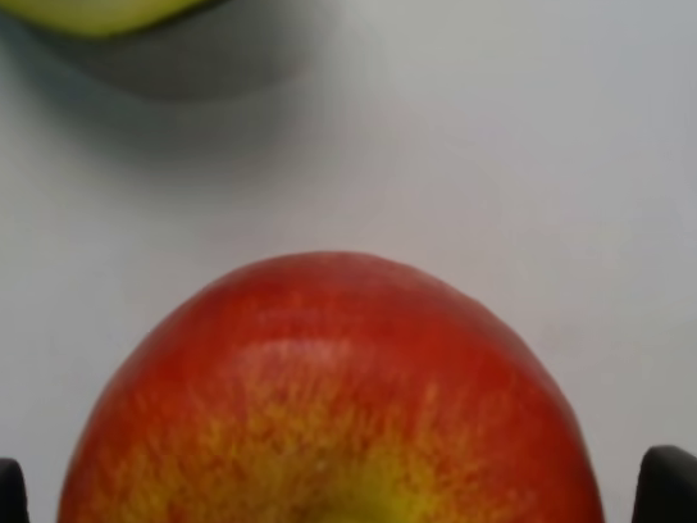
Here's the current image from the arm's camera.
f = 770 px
What is the up/down distance the TCP must travel in the tool frame to align with the apple @ (327, 412)?
up 2.3 cm
